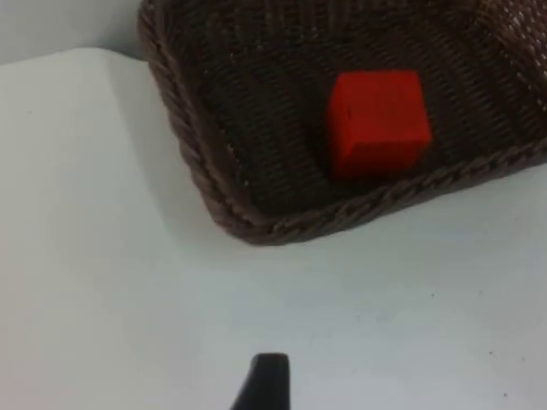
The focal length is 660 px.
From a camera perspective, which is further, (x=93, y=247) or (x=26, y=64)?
(x=26, y=64)

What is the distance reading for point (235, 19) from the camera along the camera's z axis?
44.5 cm

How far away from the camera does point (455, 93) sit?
0.475m

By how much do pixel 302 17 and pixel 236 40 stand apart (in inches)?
1.94

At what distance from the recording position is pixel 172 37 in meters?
0.413

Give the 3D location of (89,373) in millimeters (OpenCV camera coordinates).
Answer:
(-105, 96, 378)

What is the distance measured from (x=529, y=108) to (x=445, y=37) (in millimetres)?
81

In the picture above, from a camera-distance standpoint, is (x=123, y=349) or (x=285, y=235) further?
(x=123, y=349)

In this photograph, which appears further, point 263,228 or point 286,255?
point 286,255

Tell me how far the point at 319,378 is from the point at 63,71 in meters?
0.275

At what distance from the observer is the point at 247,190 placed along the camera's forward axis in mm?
421

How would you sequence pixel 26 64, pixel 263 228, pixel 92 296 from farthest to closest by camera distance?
pixel 26 64
pixel 92 296
pixel 263 228

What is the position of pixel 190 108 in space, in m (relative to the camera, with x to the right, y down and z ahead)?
(-0.048, -0.056, 0.381)

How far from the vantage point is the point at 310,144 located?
445mm

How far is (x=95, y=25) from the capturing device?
461 millimetres

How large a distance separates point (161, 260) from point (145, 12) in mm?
153

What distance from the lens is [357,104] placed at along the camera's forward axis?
39.5 centimetres

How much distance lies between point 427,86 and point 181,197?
19.2 centimetres

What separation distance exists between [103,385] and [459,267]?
23.2 centimetres

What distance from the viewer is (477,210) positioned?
45.0 centimetres

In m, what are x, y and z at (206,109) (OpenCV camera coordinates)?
(-0.045, -0.064, 0.444)

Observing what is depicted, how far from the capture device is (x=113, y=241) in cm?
41.6

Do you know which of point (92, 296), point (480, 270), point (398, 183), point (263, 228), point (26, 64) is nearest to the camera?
point (263, 228)
